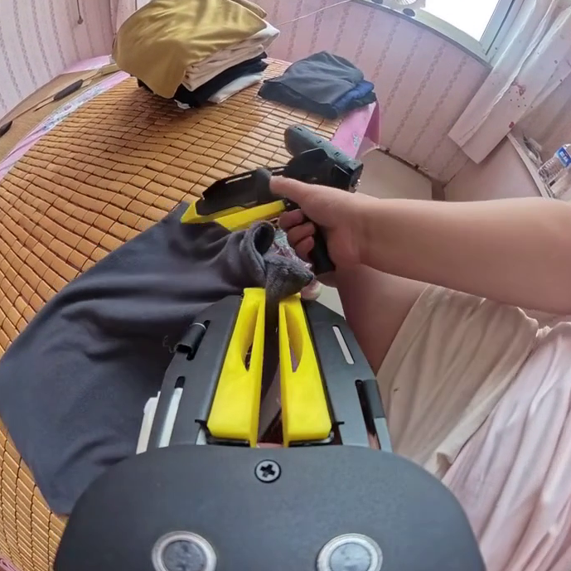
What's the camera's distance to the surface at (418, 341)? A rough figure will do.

About 267 mm.

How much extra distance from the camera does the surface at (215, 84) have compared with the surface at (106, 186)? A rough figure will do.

About 153 mm.

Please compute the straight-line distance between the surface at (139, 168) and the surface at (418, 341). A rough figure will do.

About 705 mm.

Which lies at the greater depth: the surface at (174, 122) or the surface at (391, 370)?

The surface at (174, 122).

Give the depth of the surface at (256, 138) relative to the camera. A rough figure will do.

About 592 mm.

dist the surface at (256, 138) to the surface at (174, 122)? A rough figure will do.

About 293 mm.

